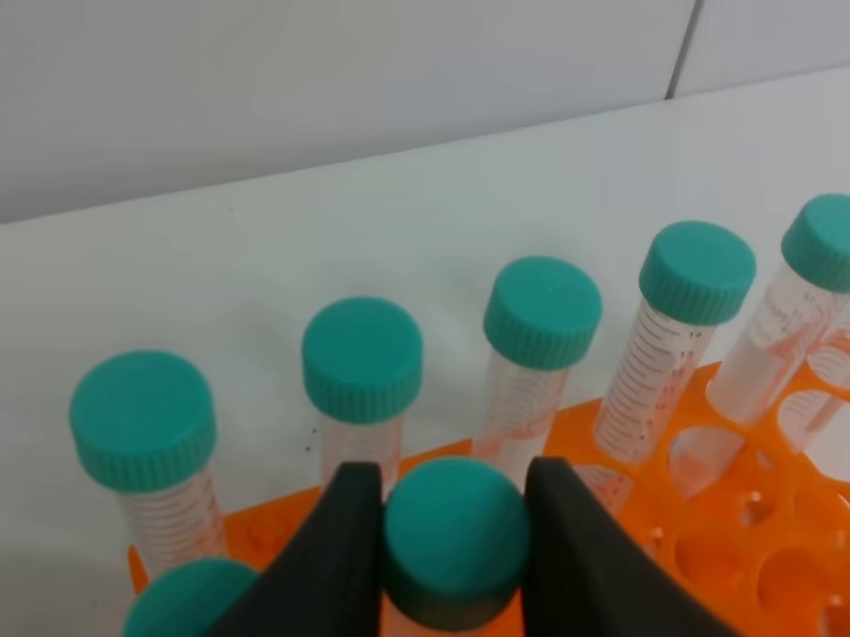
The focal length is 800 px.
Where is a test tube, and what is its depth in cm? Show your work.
Location: (456, 538)
Edge pixels: (384, 546), (529, 546)
Span in the image = 529 − 384 = 145 px
Real span ≈ 1.9 cm
Distance from the camera = focal length × real span ÷ span in the image = 800 × 1.9 ÷ 145 = 10.5 cm
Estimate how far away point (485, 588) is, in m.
0.100
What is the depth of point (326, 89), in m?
0.343
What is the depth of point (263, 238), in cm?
32.0
